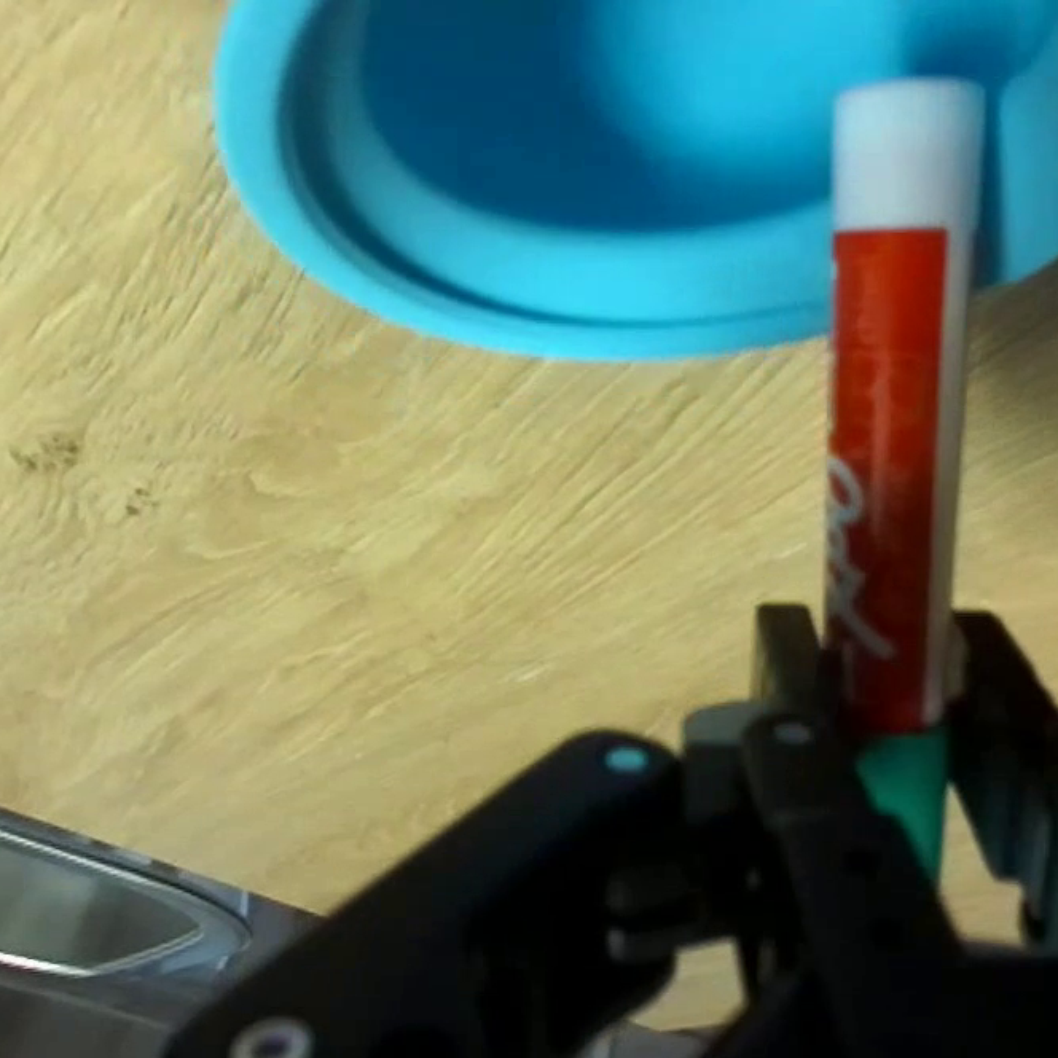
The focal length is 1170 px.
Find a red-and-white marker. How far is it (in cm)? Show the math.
Pixel: (909, 125)
Edges: (875, 733), (911, 80)
Size in pixels = √((911 − 875)² + (733 − 80)²) = 654 px
Actual size ≈ 7.9 cm
Distance = focal length × actual size / size in pixels = 1170 × 7.9 / 654 = 14.1 cm
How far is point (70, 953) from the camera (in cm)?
86.1
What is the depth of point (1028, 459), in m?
0.272
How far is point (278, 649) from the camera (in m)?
0.395
